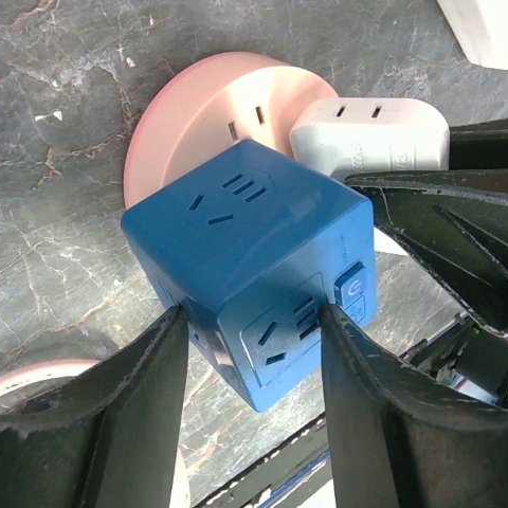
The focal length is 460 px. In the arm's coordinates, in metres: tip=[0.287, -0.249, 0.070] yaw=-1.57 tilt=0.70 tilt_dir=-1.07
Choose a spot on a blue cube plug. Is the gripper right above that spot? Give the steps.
Blue cube plug: pixel (251, 237)
Going straight down, the gripper lands at: (251, 312)
Error right in the image ≈ -0.002 m
Error up in the image ≈ 0.031 m
Image right, in the arm's axes = (cos(yaw), sin(yaw)) = (cos(-1.57), sin(-1.57)) = (0.001, -1.000)
Image up, in the arm's axes = (-sin(yaw), cos(yaw)) = (1.000, 0.001)
Move = error right × image right + error up × image up = -0.002 × (0.001, -1.000) + 0.031 × (1.000, 0.001) = (0.031, 0.002) m
Target = tip + move = (0.287, -0.249) + (0.031, 0.002) = (0.318, -0.247) m
Distance to move = √(0.031² + 0.002²) = 0.031 m
Lined up (within 0.02 m)? 0.031 ≥ 0.02, so no
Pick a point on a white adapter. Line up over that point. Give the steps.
White adapter: pixel (357, 134)
Going straight down, the gripper lands at: (251, 312)
Error right in the image ≈ 0.051 m
Error up in the image ≈ 0.047 m
Image right, in the arm's axes = (cos(yaw), sin(yaw)) = (cos(-1.57), sin(-1.57)) = (0.001, -1.000)
Image up, in the arm's axes = (-sin(yaw), cos(yaw)) = (1.000, 0.001)
Move = error right × image right + error up × image up = 0.051 × (0.001, -1.000) + 0.047 × (1.000, 0.001) = (0.047, -0.051) m
Target = tip + move = (0.287, -0.249) + (0.047, -0.051) = (0.334, -0.300) m
Distance to move = √(0.047² + (-0.051)²) = 0.069 m
Lined up already (within 0.02 m)? 0.069 ≥ 0.02, so no
